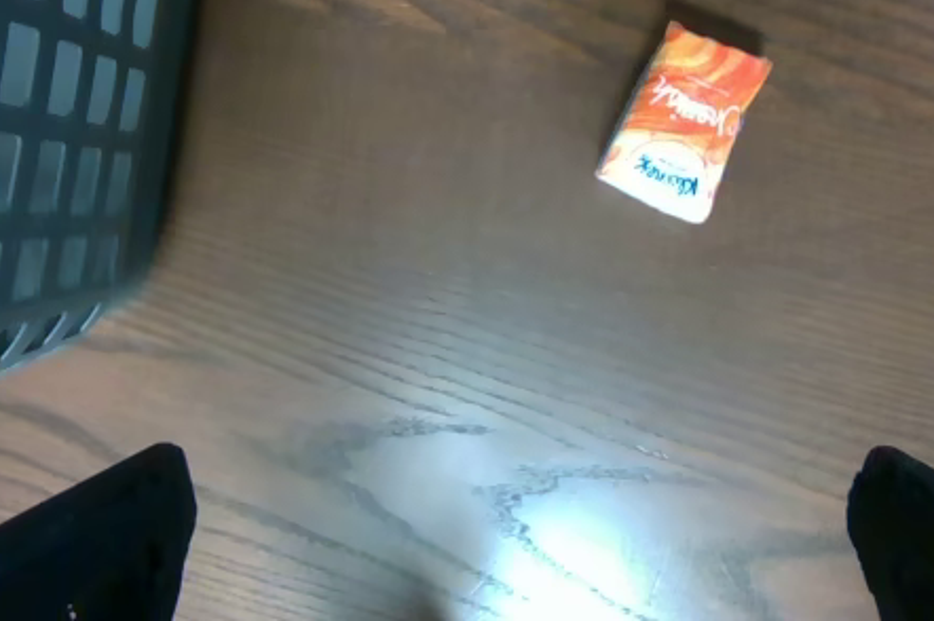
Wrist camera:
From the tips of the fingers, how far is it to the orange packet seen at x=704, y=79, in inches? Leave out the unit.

9.0

